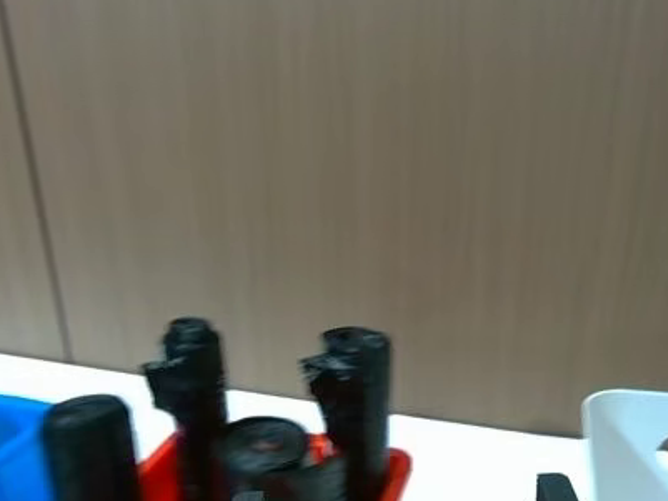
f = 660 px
### At what distance from the camera does pixel [172, 9] appear?
Options: 42 cm | 30 cm | 59 cm
59 cm

### Depth reading at pixel [663, 333]?
Options: 97 cm | 28 cm | 52 cm
52 cm

### pixel [632, 357] or pixel [112, 24] nearer to camera
Options: pixel [112, 24] | pixel [632, 357]
pixel [632, 357]

### Of pixel [398, 25] and pixel [45, 376], which one is farther from the camera?
Options: pixel [398, 25] | pixel [45, 376]
pixel [45, 376]

